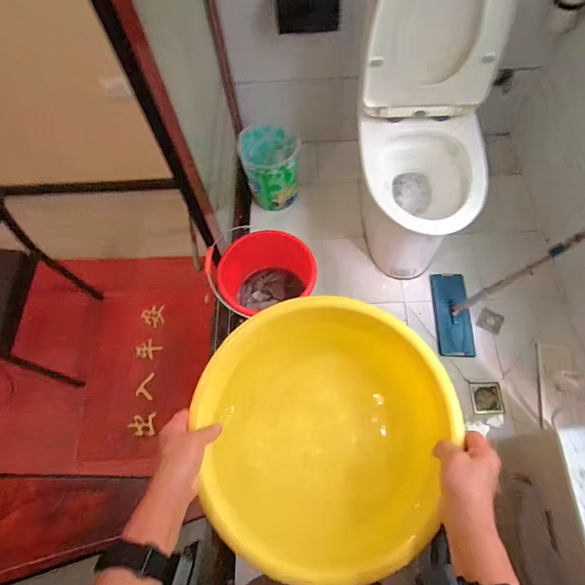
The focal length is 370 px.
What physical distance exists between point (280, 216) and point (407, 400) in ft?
4.120

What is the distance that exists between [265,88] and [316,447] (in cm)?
141.7

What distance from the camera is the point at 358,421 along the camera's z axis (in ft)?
1.815

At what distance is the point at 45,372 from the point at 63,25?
129.4 cm

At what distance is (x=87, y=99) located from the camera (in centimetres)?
157.6

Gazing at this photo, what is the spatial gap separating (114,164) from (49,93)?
32.7 centimetres

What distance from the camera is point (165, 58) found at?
98.0cm

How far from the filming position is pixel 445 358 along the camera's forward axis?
51.18 inches

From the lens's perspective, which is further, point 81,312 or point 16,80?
point 81,312

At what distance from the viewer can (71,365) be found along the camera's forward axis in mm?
1601

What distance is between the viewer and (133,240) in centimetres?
169.1

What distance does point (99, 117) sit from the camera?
1.626 meters

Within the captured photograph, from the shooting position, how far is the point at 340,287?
4.763ft

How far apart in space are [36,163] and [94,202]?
0.794 feet

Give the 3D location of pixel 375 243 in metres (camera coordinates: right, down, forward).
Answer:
(0.338, -0.193, 1.511)

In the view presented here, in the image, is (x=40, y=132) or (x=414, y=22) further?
(x=40, y=132)

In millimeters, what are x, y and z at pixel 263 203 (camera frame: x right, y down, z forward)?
(-123, -378, 1629)

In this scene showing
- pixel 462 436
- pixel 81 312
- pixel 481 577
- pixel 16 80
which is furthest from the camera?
pixel 81 312

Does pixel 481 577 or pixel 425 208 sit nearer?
pixel 481 577

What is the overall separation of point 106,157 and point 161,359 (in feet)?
3.075

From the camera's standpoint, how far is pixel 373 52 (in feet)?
3.644

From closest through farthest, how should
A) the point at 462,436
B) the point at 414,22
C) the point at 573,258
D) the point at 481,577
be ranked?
the point at 481,577
the point at 462,436
the point at 414,22
the point at 573,258

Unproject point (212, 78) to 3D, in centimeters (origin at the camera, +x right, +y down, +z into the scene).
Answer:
(-25.4, -67.8, 123.3)
